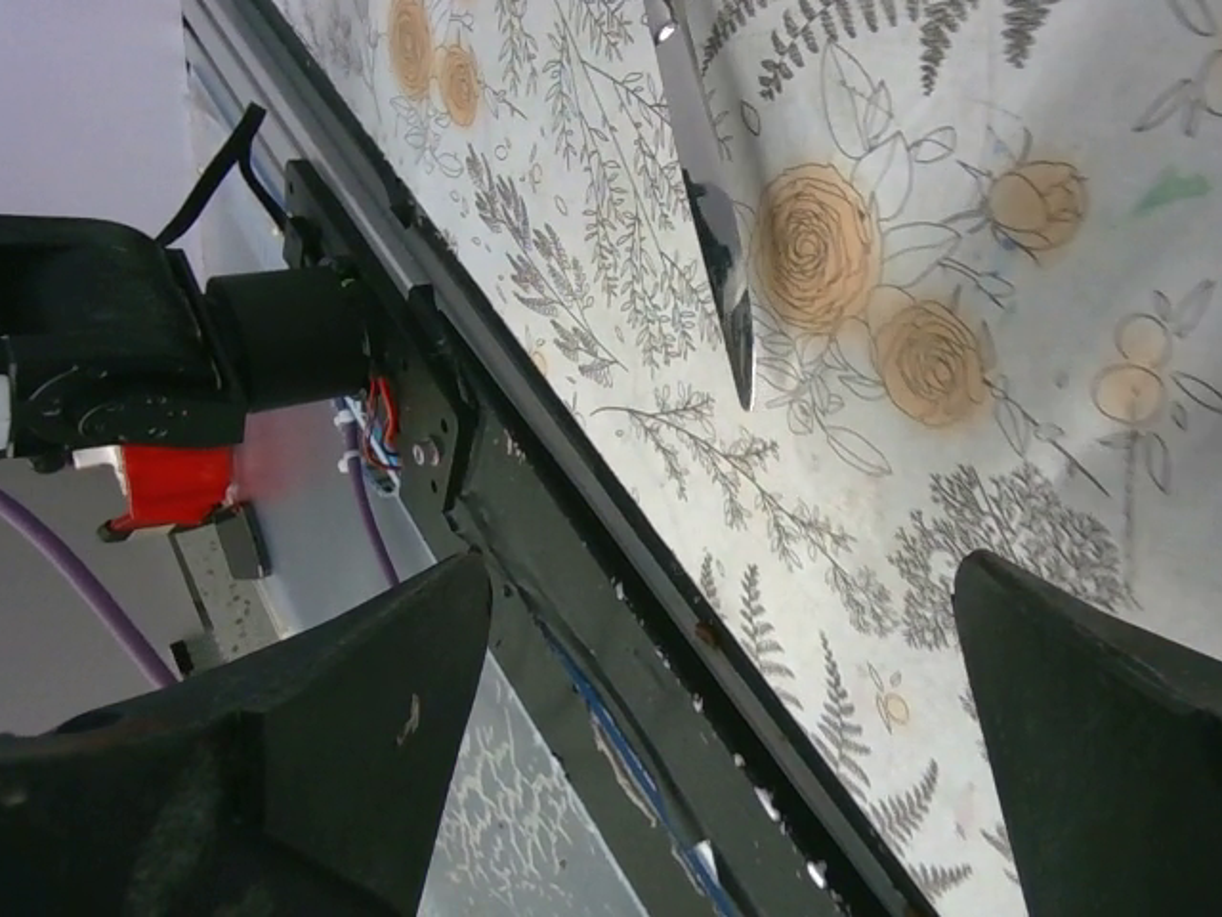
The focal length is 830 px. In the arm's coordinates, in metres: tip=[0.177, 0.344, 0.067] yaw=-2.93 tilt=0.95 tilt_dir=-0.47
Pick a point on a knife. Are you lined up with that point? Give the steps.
Knife: pixel (674, 42)
Spot straight below the gripper: (923, 486)
Offset right in the picture ≈ -0.076 m
Offset up in the picture ≈ 0.099 m
Picture right, in the arm's axes = (cos(yaw), sin(yaw)) = (cos(-2.93), sin(-2.93)) = (-0.978, -0.210)
Picture up, in the arm's axes = (-sin(yaw), cos(yaw)) = (0.210, -0.978)
Move = offset right × picture right + offset up × picture up = -0.076 × (-0.978, -0.210) + 0.099 × (0.210, -0.978) = (0.095, -0.081) m
New position = tip + move = (0.177, 0.344) + (0.095, -0.081) = (0.272, 0.263) m
Length of the move = √(0.095² + (-0.081)²) = 0.125 m
Lined up (within 0.02 m)? 0.125 ≥ 0.02, so no
